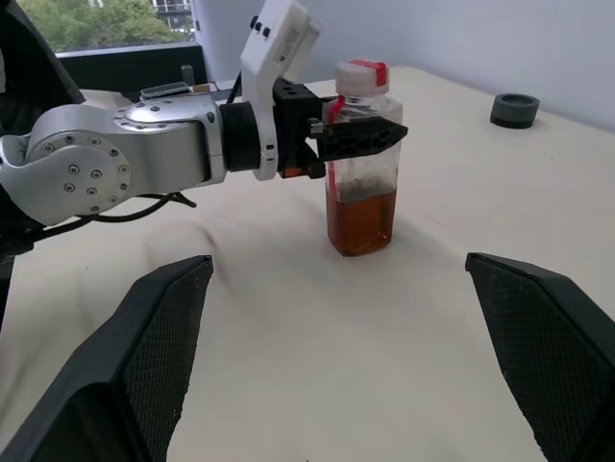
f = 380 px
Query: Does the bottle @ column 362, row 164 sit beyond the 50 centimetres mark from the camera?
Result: Nope
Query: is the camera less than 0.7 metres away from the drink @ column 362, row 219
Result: Yep
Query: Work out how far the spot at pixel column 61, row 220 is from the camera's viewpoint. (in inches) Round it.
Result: 9 inches, roughly.
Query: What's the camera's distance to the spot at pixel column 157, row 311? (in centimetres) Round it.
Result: The camera is 7 centimetres from the spot at pixel column 157, row 311.
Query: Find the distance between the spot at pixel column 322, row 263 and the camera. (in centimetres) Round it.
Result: It's about 34 centimetres away.
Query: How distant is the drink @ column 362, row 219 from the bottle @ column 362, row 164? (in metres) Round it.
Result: 0.05 metres
